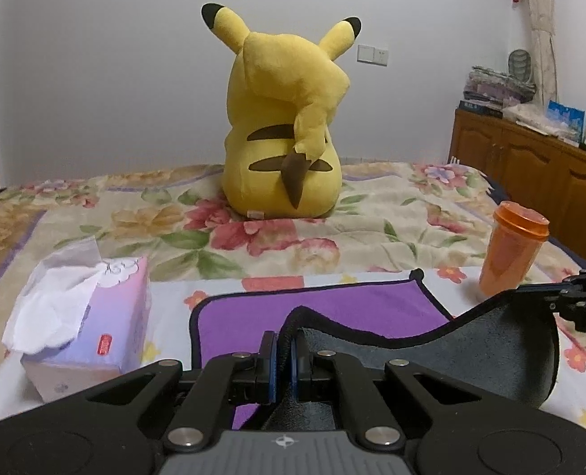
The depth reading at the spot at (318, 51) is 0.546 m.
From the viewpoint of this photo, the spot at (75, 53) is 1.126 m away.
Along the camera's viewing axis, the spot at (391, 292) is 0.403 m out.
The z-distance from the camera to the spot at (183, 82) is 1.357 m.
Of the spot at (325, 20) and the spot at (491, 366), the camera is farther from the spot at (325, 20).
